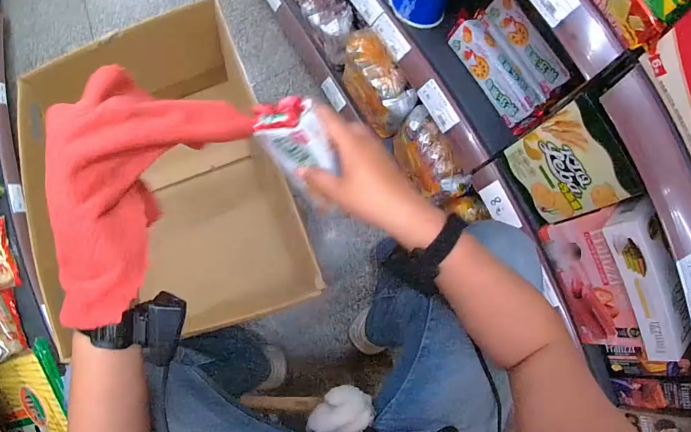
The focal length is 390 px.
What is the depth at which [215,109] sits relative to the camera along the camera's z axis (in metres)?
0.421

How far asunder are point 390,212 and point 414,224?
0.026m

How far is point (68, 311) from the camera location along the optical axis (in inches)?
10.44

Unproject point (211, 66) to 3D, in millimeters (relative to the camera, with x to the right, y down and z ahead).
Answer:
(-260, -289, 679)

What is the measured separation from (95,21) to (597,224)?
4.308 ft

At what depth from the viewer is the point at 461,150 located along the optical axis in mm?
588

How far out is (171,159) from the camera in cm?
84.4

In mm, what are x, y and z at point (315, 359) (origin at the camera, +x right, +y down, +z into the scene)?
(-57, 328, 827)

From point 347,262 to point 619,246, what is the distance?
0.611m

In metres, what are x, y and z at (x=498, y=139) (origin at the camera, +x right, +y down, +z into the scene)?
(0.234, -0.104, 0.540)

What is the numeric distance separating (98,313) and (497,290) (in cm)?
33.8

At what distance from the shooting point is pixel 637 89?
0.829ft

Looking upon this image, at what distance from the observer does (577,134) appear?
0.374 m

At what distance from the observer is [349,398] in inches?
20.04

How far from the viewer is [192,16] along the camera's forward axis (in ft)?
1.903

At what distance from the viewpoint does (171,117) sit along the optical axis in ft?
1.145
